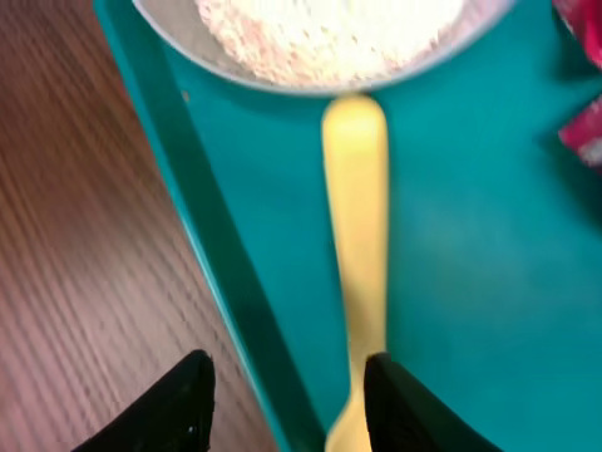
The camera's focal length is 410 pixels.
Need the camera-distance difference: the spot at pixel column 21, row 357 minus the spot at pixel column 512, row 101. [mm]
24mm
how far away is the spot at pixel column 272, row 52 from the camera in this shot
[mm]
139mm
camera to the pale yellow spoon seen at column 354, row 226 distance pls
[mm]
142mm
Between the spot at pixel column 58, row 428 and the spot at pixel column 595, row 229, which is further from where the shot was taken?
the spot at pixel column 58, row 428
For the log: distance between the pale yellow spoon seen at column 354, row 226 and the spot at pixel column 58, row 428 in mm?
152mm
How far does the camera sit from the spot at pixel column 152, row 195 in mm?
161mm
